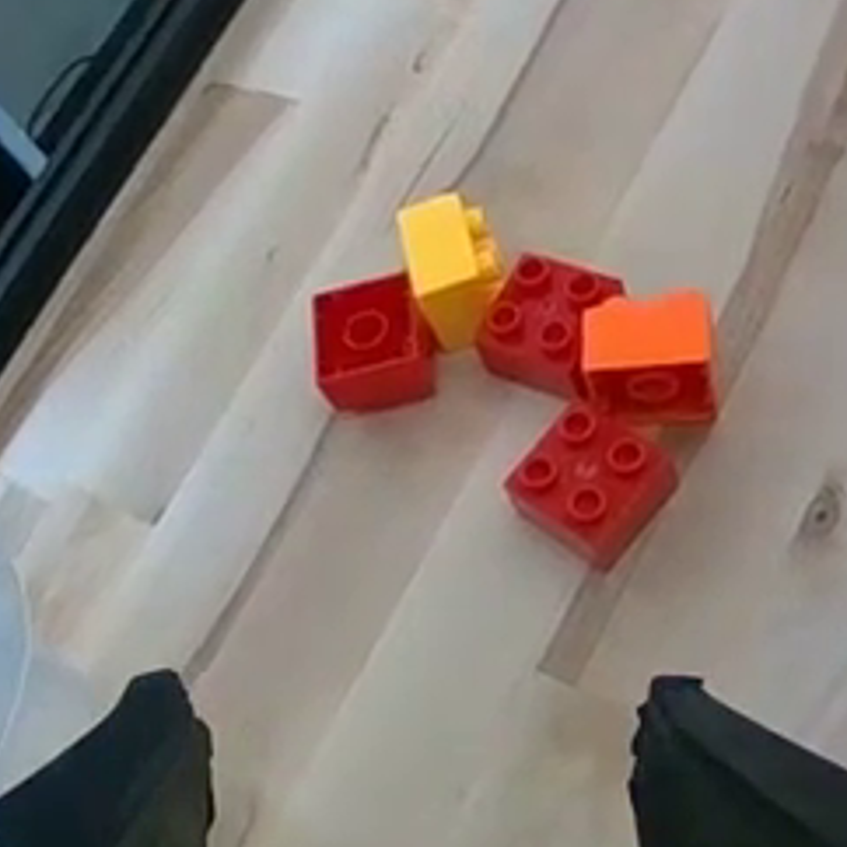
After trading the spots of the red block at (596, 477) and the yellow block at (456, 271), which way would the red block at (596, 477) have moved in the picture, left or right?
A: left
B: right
A: left

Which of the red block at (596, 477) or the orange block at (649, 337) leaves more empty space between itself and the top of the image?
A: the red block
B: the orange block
A: the red block

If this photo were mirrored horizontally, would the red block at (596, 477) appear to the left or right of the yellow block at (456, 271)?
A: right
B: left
B: left

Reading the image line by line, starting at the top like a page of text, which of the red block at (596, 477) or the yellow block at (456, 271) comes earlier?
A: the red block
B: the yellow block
B: the yellow block

